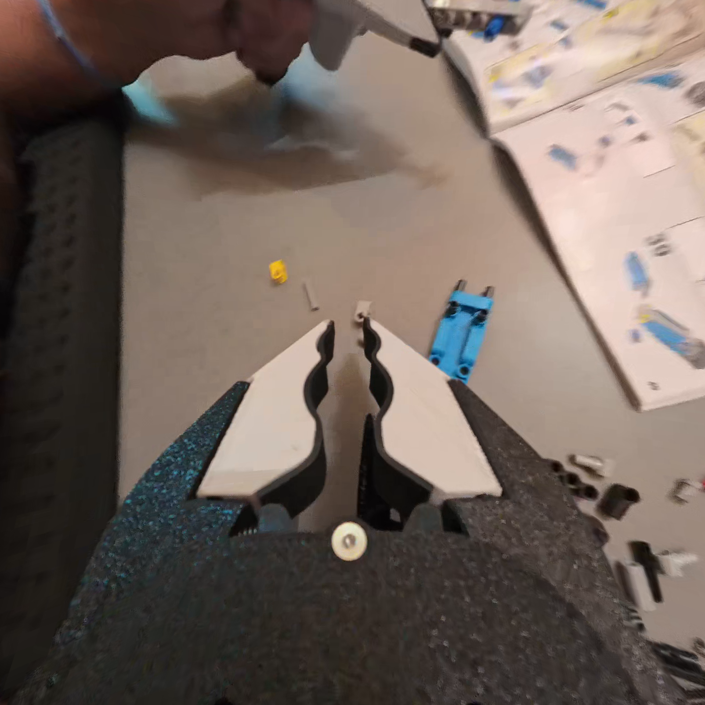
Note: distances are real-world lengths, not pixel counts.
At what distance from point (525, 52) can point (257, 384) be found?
25.9 cm

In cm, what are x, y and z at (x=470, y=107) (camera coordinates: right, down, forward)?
(8.2, -17.0, 20.6)

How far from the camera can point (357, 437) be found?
0.572 ft

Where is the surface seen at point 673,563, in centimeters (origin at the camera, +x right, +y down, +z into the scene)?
(13.5, 8.9, 12.4)

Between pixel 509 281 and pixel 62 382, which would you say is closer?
pixel 509 281

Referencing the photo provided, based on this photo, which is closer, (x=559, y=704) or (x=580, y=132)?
(x=559, y=704)

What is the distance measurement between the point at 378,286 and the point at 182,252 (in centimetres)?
16.5

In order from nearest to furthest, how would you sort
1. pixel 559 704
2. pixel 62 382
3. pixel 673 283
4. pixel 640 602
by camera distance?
pixel 559 704 < pixel 640 602 < pixel 673 283 < pixel 62 382

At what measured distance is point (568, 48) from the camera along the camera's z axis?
0.593 ft

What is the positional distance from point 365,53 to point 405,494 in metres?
0.323

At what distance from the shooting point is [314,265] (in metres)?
0.207

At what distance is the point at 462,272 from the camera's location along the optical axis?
0.182 m

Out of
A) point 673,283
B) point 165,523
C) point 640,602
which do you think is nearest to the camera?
point 165,523

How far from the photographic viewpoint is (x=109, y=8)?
0.194 metres

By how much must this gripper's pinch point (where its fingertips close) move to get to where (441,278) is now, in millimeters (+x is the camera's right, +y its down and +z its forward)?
(56, -31, 31)

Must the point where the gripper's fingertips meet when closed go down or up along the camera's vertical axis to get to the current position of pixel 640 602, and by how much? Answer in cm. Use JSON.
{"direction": "down", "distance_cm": 11.9}

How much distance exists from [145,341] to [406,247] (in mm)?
206

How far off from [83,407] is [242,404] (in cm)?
19.4

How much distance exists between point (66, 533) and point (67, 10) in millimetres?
341

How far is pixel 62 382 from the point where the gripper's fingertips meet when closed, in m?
0.214

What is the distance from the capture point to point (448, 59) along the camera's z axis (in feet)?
0.719

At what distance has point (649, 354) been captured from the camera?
14.7cm

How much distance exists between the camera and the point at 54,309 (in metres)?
0.226

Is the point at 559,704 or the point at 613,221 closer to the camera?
the point at 559,704

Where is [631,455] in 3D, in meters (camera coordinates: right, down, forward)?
(0.134, 0.049, 0.142)

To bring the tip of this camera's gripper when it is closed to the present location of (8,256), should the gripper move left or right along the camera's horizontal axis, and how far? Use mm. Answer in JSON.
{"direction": "left", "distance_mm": 282}

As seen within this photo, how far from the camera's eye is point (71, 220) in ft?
0.808
